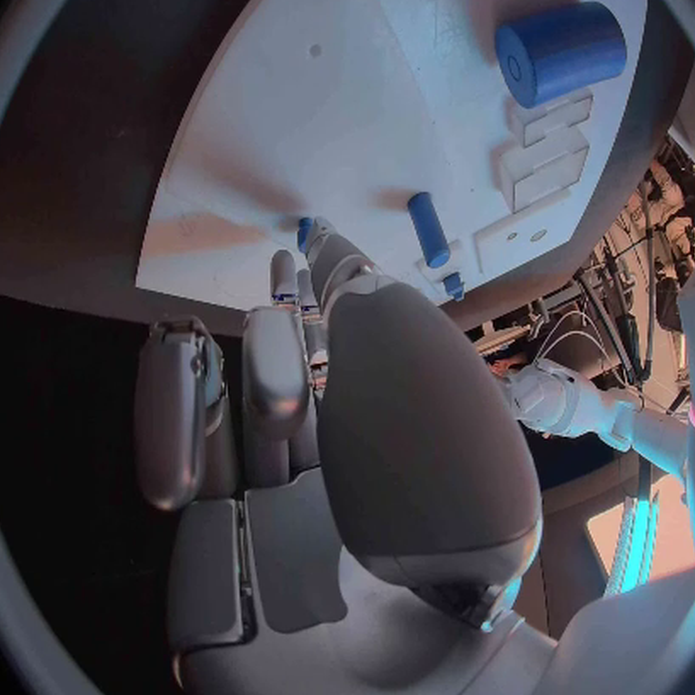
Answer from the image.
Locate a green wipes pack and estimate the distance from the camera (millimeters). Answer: Not in frame
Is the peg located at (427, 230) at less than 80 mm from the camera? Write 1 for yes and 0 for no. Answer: 0
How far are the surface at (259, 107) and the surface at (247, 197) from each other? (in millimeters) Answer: About 47 mm
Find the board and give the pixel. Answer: (333, 107)
